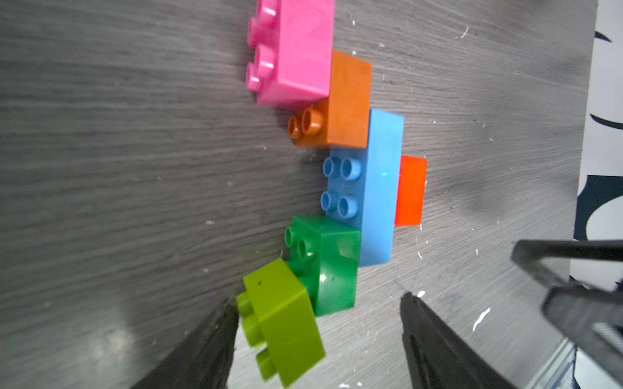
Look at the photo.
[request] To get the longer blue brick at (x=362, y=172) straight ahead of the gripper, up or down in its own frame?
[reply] up
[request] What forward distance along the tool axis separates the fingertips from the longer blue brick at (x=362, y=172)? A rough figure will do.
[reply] 2 cm
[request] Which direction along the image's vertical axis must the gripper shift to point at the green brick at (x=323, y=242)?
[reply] up
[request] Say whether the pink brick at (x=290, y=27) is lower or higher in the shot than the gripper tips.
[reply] higher
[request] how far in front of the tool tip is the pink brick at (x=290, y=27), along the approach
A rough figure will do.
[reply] 2 cm
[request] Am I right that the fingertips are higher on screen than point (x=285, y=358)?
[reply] yes
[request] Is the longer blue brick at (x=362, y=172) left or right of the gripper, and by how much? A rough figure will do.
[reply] 2 cm to the right
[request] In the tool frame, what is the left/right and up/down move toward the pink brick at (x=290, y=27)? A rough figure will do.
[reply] 1 cm to the left and 10 cm up
